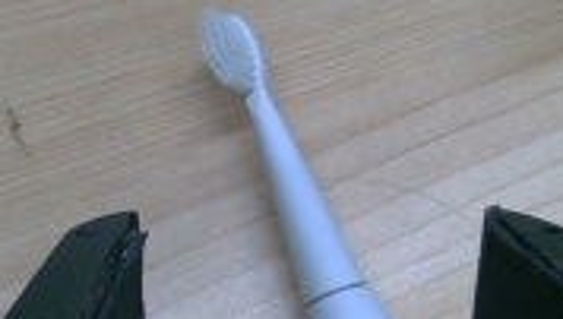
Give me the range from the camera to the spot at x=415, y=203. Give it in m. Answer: 0.185 m
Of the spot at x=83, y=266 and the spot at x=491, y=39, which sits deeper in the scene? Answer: the spot at x=491, y=39
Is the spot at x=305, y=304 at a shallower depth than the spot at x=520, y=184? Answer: yep
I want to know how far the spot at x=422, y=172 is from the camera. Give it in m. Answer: 0.189 m
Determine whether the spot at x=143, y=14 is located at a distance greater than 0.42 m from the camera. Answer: nope
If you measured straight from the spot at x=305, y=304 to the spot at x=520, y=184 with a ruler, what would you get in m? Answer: 0.072 m
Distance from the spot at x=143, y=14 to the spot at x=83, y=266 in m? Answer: 0.135 m
